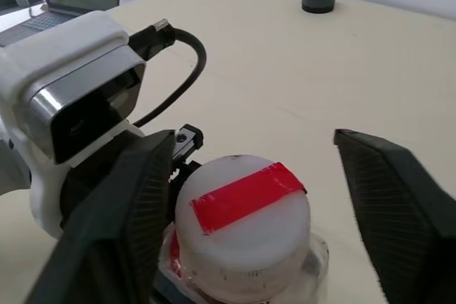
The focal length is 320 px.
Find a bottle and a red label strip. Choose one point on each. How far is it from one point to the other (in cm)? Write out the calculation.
Bottle: at (240, 245), depth ~ 9.1 cm
Red label strip: at (225, 205), depth ~ 9.8 cm
Gap across the image ~ 1.0 cm
Depth gap = 9.8 - 9.1 = 0.7 cm
Total distance = sqrt(gap across the image**2 + depth gap**2) = sqrt(1.0**2 + 0.7**2) = 1.2 cm
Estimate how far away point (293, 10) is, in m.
0.622
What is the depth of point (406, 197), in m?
0.066
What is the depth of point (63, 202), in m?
0.153
